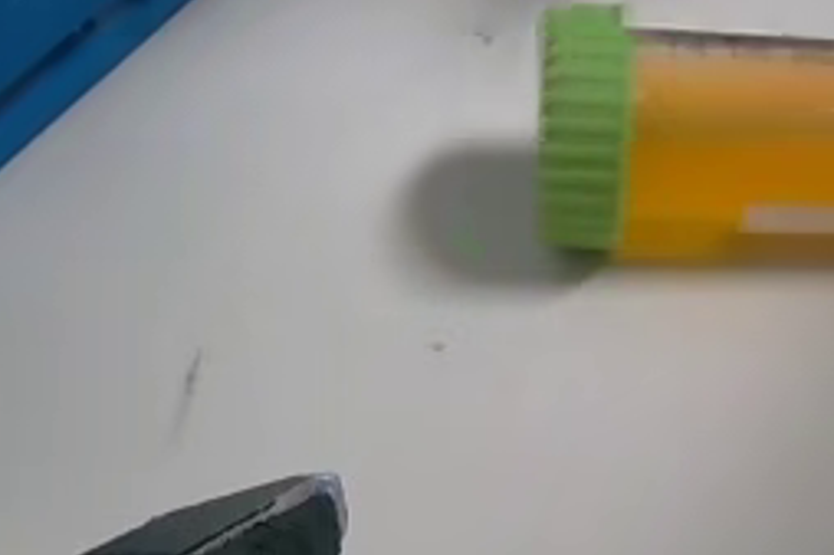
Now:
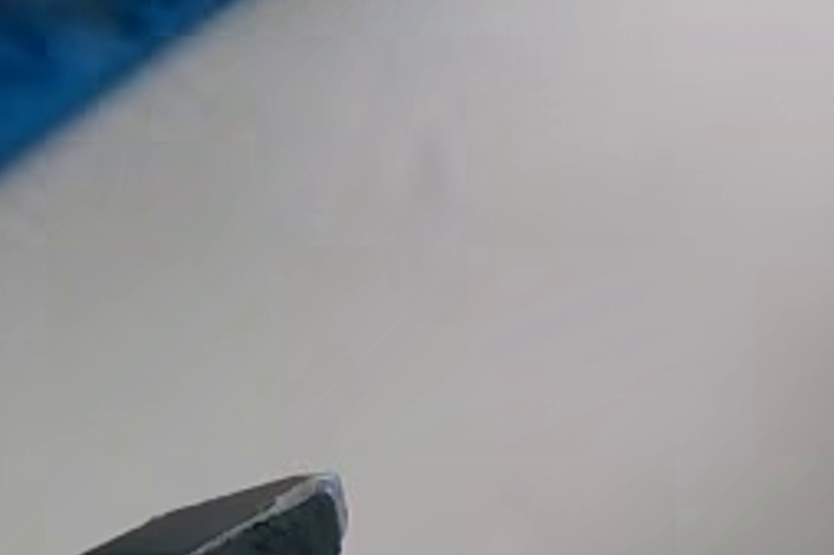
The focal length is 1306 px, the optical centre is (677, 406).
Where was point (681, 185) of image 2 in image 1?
[470, 368]
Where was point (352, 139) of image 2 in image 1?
[110, 339]
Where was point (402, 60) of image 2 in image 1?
[170, 233]
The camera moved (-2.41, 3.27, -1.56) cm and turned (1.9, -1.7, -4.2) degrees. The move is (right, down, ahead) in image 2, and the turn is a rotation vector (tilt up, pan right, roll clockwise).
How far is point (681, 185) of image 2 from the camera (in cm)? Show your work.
Match in image 1: (470, 368)
Lens distortion: small
Corrected for the turn = (470, 368) rotated by (-1.9, 1.7, 4.2) degrees = (511, 398)
Shift in y = 398 − 185 = 213 px
Pixels from centre = 398 − 406 = -8 px
Depth = (focal length × move down − pixels from centre × move ahead) / shift = (1306 × 3.27 − (-8) × (-1.56)) / 213 = (4270.62 − 12.48) / 213 = 4258.14 / 213 = 20.0 cm
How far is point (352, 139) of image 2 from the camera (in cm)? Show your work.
Match in image 1: (110, 339)
Lens distortion: small
Corrected for the turn = (110, 339) rotated by (-1.9, 1.7, 4.2) degrees = (161, 344)
Shift in y = 344 − 139 = 205 px
Pixels from centre = 344 − 406 = -62 px
Depth = (focal length × move down − pixels from centre × move ahead) / shift = (1306 × 3.27 − (-62) × (-1.56)) / 205 = (4270.62 − 96.72) / 205 = 4173.9 / 205 = 20.4 cm
